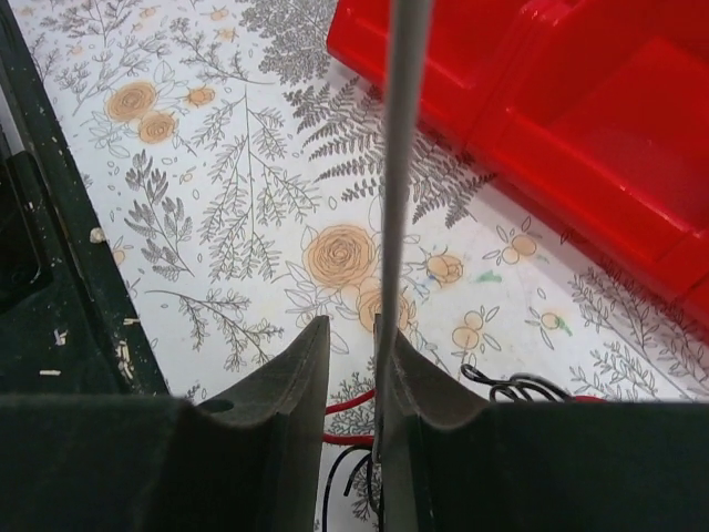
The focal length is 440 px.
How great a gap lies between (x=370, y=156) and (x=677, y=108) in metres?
0.182

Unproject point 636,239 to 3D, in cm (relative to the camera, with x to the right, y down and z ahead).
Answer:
(12.1, -1.3, 18.6)

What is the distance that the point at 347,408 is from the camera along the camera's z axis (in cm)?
20.6

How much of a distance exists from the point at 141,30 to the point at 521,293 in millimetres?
368

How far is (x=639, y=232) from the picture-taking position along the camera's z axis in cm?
18.4

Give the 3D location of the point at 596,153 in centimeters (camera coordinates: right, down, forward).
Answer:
(13.8, -6.7, 24.6)

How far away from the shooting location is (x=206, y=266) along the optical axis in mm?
252

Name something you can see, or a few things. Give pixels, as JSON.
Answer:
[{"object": "white strand", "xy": [397, 166]}]

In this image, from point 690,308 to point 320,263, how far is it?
172mm

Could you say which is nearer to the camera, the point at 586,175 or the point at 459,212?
the point at 586,175

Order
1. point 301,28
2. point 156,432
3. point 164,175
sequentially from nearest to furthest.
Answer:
1. point 156,432
2. point 164,175
3. point 301,28

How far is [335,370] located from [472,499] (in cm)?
17.3

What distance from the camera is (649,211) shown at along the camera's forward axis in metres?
0.181

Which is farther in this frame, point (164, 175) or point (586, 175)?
point (164, 175)

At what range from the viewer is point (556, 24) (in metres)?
0.187

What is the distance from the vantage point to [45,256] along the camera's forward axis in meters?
0.276

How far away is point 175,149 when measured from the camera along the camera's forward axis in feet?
0.971

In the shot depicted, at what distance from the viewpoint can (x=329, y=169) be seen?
0.886 feet
